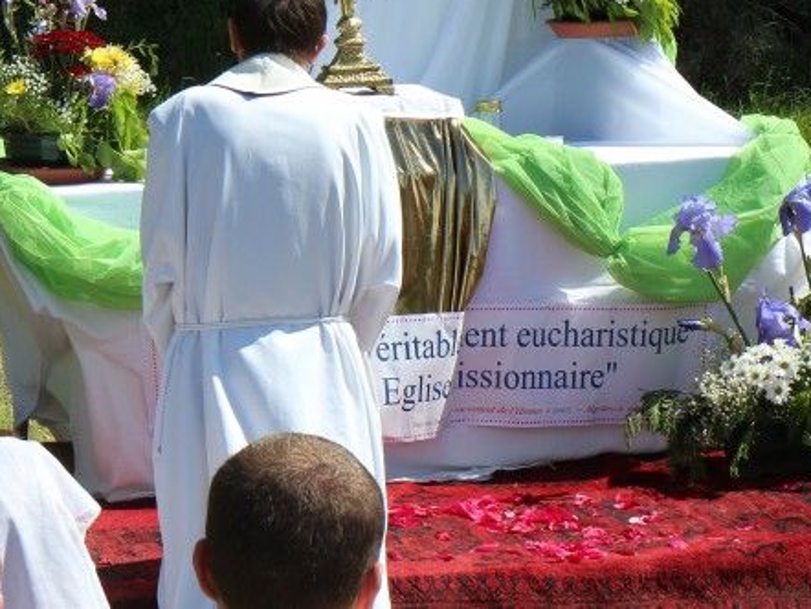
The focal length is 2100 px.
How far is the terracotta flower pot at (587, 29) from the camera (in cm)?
791.0
